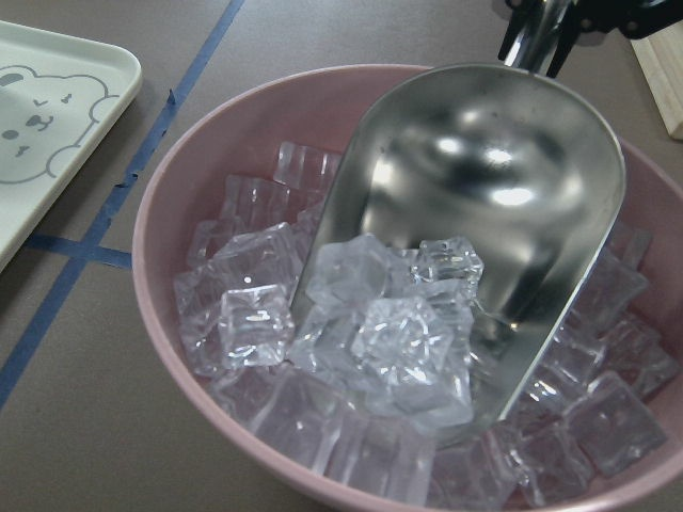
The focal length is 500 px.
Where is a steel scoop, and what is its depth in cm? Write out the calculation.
Position in the image: (487, 154)
Edge pixels: (343, 159), (576, 290)
Size in the image = sqrt((576 - 343)^2 + (290 - 159)^2) = 267 px
Actual size ≈ 10.1 cm
Distance from the camera = focal length * actual size / size in the image = 500 * 10.1 / 267 = 18.9 cm
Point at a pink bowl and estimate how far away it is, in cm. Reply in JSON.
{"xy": [316, 107], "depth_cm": 24.4}
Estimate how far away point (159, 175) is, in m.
0.18
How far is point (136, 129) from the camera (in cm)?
32.1
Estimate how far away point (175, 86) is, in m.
0.35
